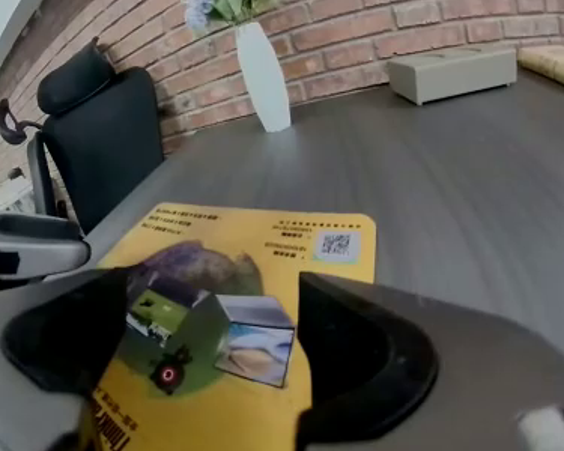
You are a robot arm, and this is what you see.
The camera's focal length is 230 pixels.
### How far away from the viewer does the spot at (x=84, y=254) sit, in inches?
5.9 in

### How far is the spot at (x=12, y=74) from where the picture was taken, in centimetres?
42.7 cm

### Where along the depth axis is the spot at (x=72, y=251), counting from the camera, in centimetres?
13.9 cm

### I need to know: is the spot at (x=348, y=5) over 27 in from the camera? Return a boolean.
false

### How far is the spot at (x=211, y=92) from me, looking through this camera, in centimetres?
52.3 cm

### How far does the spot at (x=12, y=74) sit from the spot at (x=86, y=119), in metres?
0.784 m

